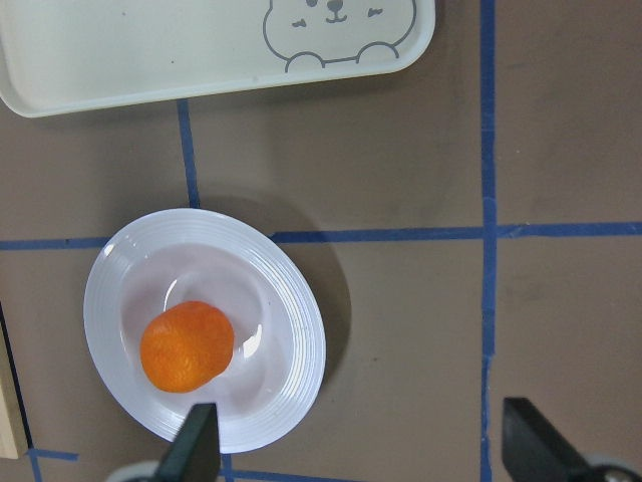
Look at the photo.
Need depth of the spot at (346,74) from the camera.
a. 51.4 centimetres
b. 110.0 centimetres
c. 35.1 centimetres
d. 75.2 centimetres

c

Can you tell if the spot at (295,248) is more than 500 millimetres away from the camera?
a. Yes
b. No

b

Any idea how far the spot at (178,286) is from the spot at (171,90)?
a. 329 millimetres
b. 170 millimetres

b

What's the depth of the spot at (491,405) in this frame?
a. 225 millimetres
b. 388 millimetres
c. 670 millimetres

b

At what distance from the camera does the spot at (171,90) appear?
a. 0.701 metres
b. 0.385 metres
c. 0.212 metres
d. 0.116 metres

b

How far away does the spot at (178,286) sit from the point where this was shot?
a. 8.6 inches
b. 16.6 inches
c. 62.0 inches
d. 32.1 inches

b

